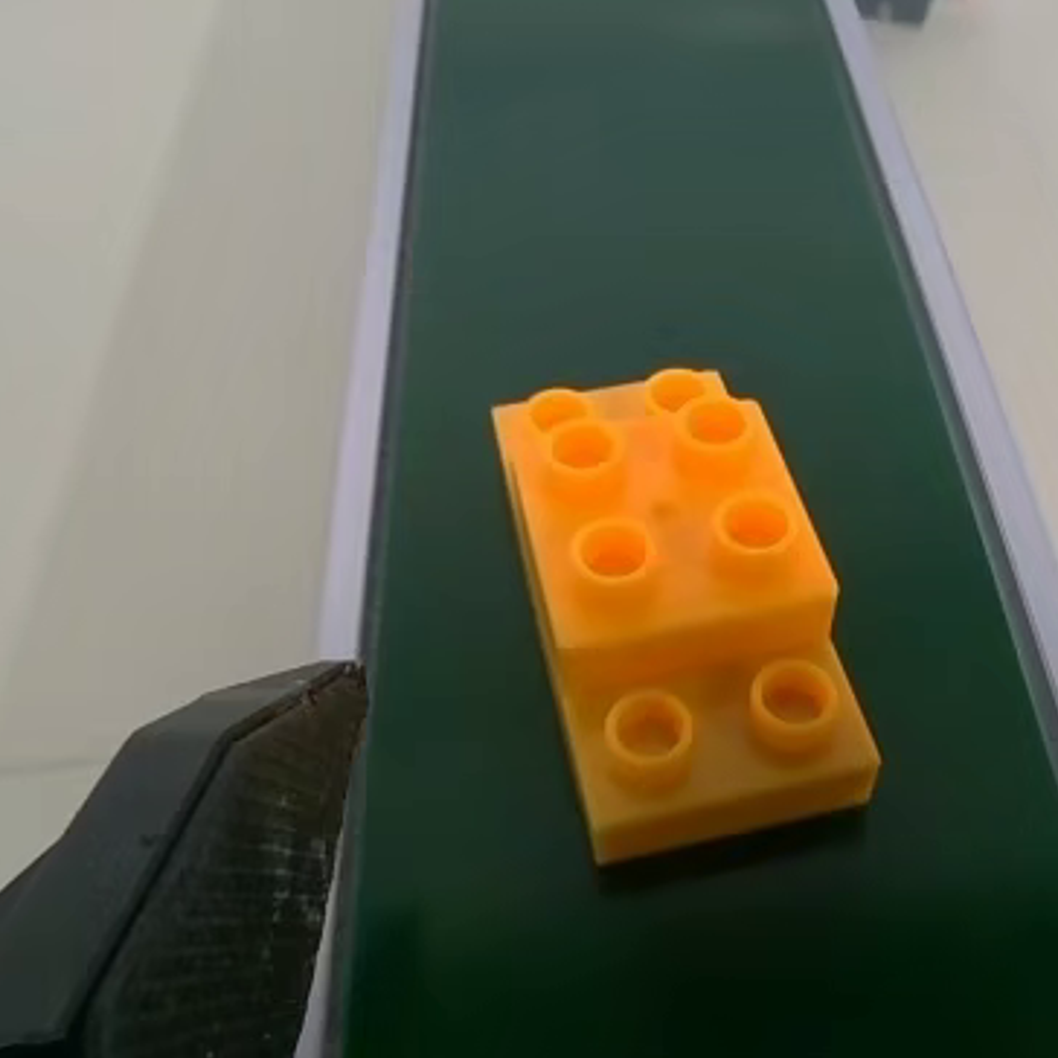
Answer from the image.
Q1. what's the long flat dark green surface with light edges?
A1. It looks like a conveyor belt with pale side rails.

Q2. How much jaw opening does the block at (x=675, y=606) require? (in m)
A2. 0.029

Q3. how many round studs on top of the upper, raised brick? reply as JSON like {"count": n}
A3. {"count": 4}

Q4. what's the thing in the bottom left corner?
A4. It's a black gripper finger.

